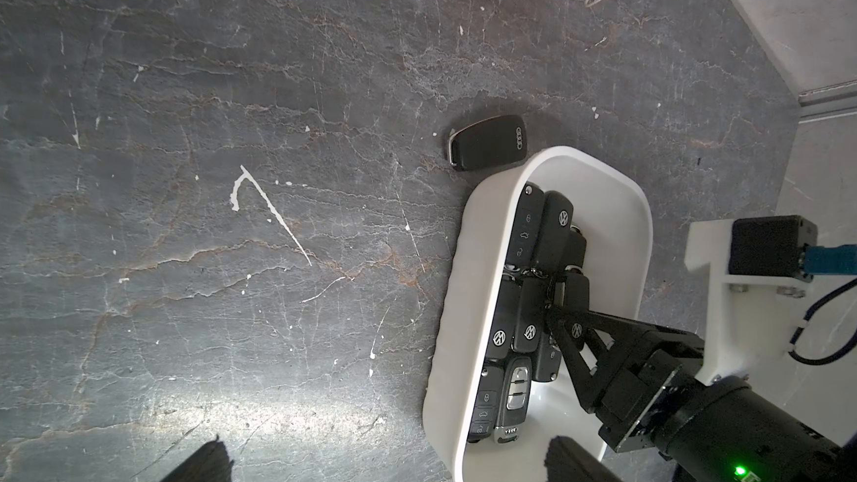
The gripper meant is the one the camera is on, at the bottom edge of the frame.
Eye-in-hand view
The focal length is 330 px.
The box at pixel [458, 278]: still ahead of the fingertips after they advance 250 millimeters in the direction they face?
no
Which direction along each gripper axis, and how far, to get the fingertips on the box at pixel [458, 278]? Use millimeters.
It's 54 millimeters right, 26 millimeters down and 159 millimeters forward.
